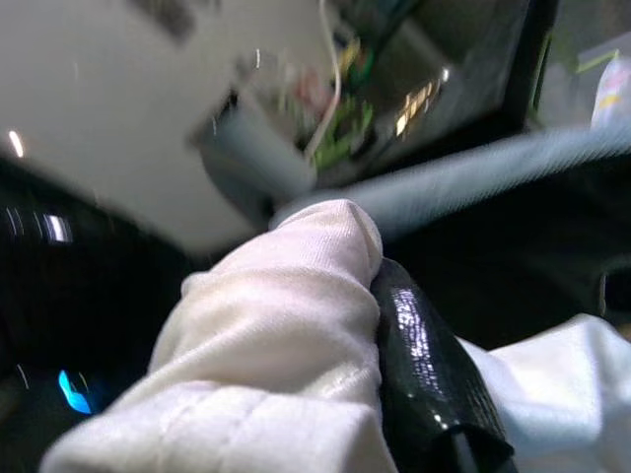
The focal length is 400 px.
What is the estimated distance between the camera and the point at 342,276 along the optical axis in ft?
0.223

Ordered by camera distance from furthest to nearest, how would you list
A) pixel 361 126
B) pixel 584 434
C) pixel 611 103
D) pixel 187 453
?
pixel 361 126, pixel 611 103, pixel 584 434, pixel 187 453

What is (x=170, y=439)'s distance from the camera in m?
0.056

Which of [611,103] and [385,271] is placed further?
[611,103]

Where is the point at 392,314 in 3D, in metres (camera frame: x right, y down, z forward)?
(0.013, 0.014, 0.069)

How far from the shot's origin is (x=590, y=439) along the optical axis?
82 millimetres

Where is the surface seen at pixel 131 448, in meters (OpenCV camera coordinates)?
(-0.026, 0.030, 0.056)

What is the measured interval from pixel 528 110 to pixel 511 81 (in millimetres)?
37

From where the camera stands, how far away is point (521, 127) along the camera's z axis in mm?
422

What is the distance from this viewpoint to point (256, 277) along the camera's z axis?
0.216 feet

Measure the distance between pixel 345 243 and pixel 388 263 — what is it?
0.055 ft

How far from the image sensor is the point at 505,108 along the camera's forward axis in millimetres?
413

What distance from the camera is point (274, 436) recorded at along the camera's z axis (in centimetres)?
5.6

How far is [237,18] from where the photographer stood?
82.4cm

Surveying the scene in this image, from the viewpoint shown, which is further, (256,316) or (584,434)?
(584,434)

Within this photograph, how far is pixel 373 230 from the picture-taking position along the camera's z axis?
0.091 m

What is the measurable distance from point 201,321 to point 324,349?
0.066ft

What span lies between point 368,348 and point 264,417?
0.061 feet

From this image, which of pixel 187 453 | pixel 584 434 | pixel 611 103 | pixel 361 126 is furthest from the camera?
pixel 361 126

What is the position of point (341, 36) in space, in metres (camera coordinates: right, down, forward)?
(0.048, -0.436, 0.873)

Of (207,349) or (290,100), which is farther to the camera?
(290,100)
